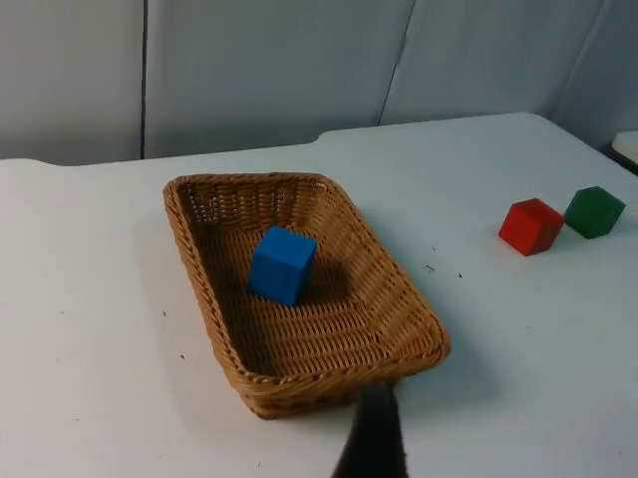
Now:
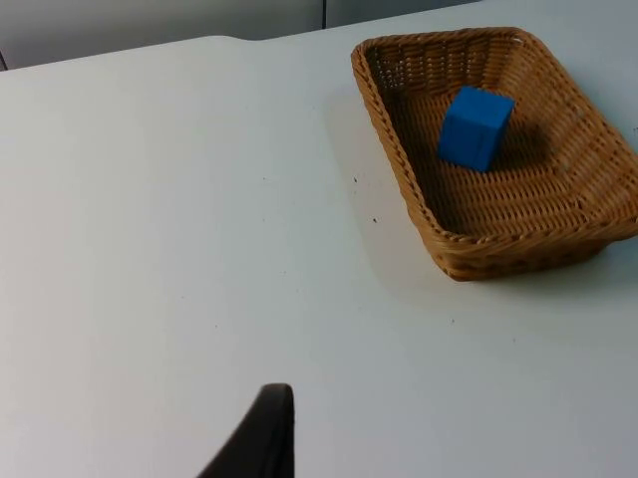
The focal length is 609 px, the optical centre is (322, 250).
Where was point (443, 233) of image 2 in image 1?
[246, 374]
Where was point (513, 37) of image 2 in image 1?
[318, 182]
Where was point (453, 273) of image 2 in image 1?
[260, 412]
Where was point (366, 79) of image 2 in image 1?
[177, 214]
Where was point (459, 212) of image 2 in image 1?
[267, 347]
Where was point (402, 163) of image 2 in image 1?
[209, 301]
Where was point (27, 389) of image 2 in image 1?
out of view
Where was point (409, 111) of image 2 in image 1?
[222, 244]
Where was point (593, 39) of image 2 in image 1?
[388, 185]
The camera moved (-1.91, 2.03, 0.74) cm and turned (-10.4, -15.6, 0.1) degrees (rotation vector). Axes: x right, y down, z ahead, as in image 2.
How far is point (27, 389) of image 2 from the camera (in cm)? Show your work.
Match in image 1: out of view, so can't triangulate
Depth ≈ 43.3 cm
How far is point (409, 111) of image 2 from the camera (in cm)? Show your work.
Match in image 1: (222, 244)
Lens distortion: small
Corrected for the turn = (222, 244) rotated by (10.4, 15.6, -0.1) degrees = (389, 132)
Parallax in y = 132 - 111 = 21 px
Pixels from centre = 132 - 250 = -118 px
Depth = (focal length × move down - pixels from centre × move ahead) / parallax = (609 × 2.03 - (-118) × 0.74) / 21 = (1236.27 - (-87.32)) / 21 = 1323.59 / 21 = 63.0 cm
